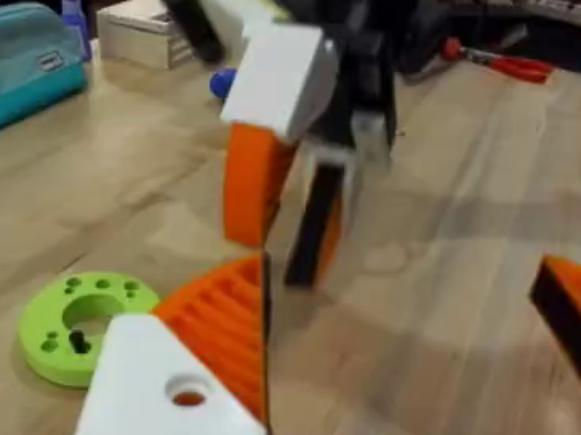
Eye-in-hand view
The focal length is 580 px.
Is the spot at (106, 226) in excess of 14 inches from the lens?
yes
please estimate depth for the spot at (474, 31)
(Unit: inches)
38.3 inches
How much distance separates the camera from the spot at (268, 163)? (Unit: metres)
0.277 metres
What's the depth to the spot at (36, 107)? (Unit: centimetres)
63.0 centimetres
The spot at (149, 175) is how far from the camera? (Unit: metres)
0.545 metres
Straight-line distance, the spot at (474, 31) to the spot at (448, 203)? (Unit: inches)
20.7 inches
